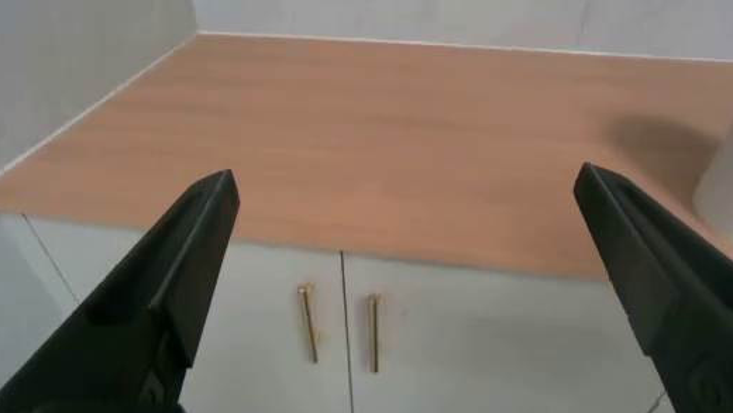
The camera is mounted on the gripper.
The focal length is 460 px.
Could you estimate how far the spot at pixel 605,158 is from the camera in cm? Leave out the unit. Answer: 58.8
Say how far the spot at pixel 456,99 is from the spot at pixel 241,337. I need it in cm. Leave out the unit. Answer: 49.0
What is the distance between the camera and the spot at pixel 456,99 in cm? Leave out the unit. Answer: 73.9
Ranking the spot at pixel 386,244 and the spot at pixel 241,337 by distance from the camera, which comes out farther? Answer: spot at pixel 241,337
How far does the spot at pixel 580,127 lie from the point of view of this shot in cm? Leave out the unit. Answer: 66.4
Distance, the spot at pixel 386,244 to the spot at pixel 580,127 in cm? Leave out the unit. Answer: 38.5
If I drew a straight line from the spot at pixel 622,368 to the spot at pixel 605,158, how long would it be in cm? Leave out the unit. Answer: 26.3
